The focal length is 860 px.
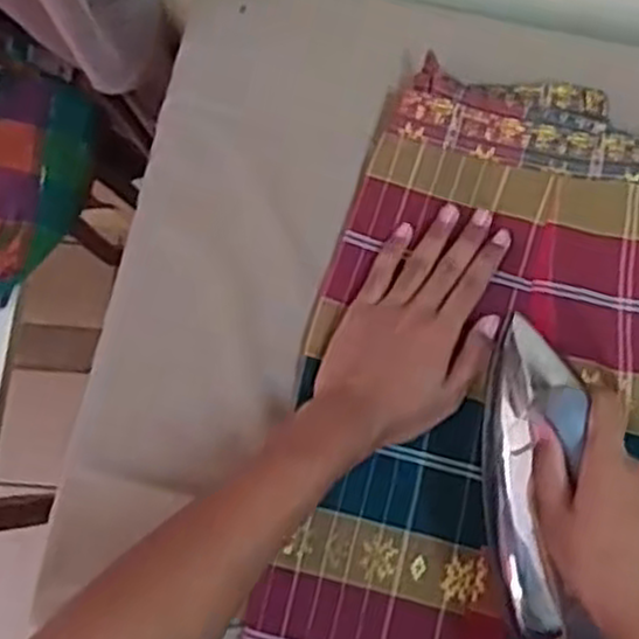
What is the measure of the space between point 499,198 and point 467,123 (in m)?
0.06

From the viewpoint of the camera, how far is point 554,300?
22.63 inches

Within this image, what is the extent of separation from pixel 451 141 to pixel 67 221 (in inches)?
14.31

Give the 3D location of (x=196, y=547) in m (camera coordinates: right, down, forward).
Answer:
(-0.063, 0.119, 0.477)

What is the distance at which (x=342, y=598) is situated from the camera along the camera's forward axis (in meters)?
0.56

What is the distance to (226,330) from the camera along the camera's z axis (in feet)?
1.98

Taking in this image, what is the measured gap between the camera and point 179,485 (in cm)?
58.2

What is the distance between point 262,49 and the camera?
64.1 centimetres

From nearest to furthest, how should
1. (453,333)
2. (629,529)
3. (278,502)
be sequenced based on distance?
(629,529) < (278,502) < (453,333)

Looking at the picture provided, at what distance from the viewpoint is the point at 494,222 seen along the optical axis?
0.59 meters

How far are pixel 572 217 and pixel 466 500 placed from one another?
0.672 feet

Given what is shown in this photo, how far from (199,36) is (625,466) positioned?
1.432 ft

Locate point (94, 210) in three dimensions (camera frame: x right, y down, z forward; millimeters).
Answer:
(-218, -108, 871)

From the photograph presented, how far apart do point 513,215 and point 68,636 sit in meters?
0.37

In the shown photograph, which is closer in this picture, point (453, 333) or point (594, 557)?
point (594, 557)

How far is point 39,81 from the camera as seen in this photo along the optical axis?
0.77 meters

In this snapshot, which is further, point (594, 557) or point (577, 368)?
point (577, 368)

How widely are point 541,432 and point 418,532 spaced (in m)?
0.13

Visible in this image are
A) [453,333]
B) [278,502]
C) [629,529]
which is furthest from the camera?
[453,333]

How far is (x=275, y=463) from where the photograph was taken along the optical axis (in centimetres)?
51.4

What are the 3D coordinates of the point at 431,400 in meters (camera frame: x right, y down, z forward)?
(0.072, 0.051, 0.552)

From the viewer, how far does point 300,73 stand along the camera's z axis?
2.092 feet

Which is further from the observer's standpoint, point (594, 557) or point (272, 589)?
point (272, 589)
